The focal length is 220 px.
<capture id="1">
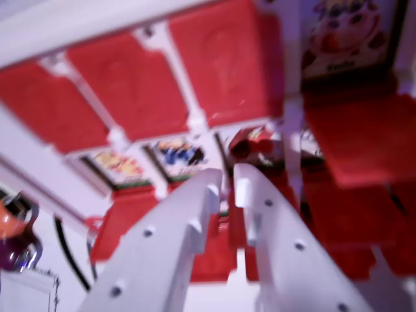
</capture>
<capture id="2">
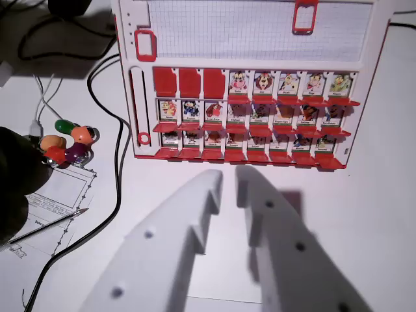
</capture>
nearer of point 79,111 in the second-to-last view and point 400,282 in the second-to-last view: point 79,111 in the second-to-last view
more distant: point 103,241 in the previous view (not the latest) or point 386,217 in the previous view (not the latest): point 103,241 in the previous view (not the latest)
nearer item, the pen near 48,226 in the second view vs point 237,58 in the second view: point 237,58 in the second view
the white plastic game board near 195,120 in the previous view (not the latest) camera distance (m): 0.08
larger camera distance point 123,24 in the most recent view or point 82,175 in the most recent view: point 82,175 in the most recent view
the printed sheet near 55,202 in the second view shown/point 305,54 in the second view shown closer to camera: point 305,54 in the second view shown
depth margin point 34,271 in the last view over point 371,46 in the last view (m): 0.04
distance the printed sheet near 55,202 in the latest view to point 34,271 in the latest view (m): 0.09
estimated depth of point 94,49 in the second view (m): 0.42
